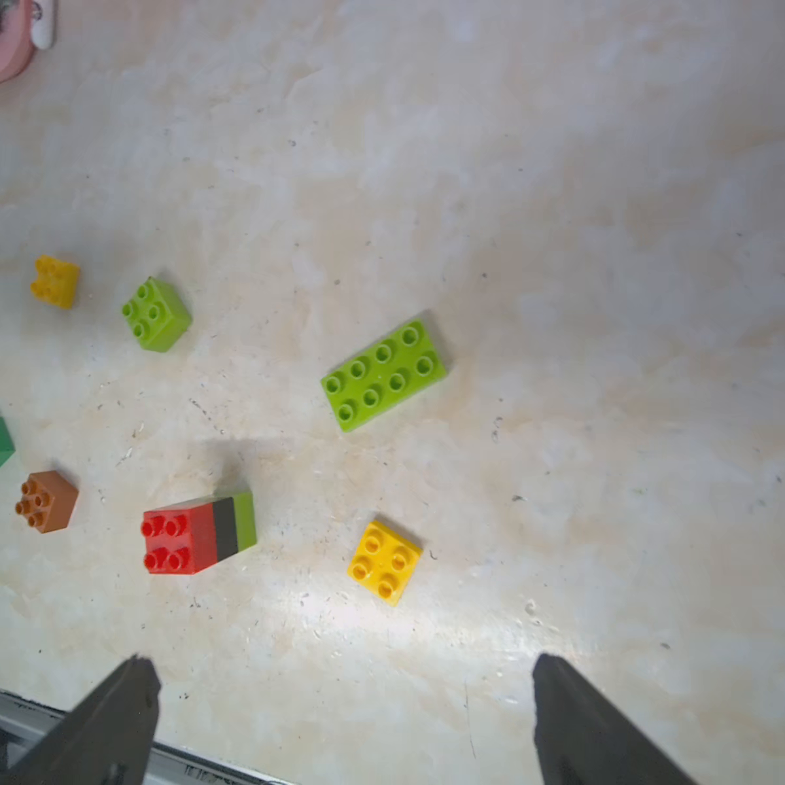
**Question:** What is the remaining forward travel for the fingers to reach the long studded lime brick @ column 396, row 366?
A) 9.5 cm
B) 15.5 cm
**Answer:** B

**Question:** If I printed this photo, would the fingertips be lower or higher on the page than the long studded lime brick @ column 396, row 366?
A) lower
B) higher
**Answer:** A

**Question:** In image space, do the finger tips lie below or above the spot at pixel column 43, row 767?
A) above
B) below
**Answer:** A

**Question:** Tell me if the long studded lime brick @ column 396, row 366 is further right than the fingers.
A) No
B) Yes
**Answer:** B

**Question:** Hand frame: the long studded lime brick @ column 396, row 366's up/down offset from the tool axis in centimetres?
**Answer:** 0.7 cm up

